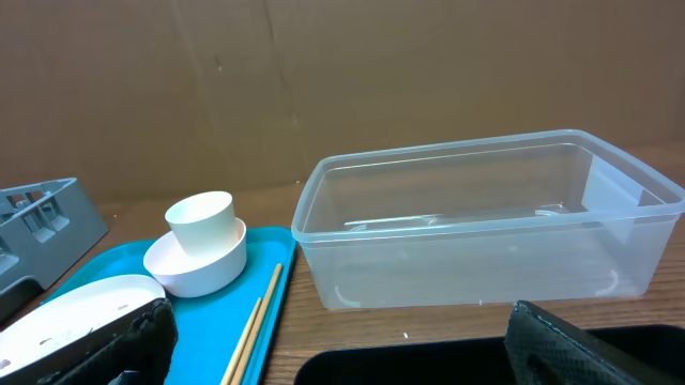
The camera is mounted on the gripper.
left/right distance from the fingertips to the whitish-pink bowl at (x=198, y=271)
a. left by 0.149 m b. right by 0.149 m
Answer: a
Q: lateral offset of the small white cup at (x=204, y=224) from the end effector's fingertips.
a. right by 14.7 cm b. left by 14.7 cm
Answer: b
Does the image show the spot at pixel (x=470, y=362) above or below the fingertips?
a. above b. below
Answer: b
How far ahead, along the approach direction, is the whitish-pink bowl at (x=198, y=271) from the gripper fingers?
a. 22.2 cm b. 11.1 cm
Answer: a
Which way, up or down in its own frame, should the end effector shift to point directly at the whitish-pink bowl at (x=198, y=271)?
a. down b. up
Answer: a
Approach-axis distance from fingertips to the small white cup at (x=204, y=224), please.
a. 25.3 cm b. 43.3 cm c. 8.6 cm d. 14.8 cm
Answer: a
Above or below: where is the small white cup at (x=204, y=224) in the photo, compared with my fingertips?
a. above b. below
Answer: a
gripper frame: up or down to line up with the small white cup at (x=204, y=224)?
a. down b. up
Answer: a
